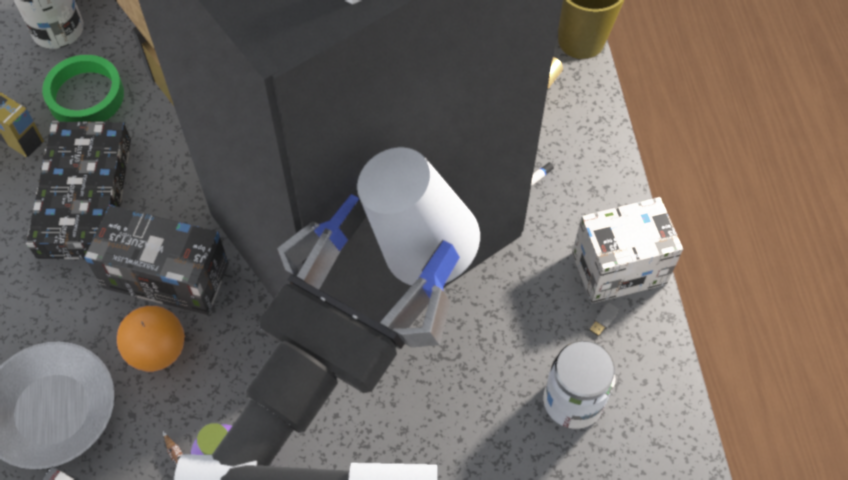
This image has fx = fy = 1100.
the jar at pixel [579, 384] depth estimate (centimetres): 109.8
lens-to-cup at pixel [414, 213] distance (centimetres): 85.3
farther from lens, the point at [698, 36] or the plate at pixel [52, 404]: point at [698, 36]
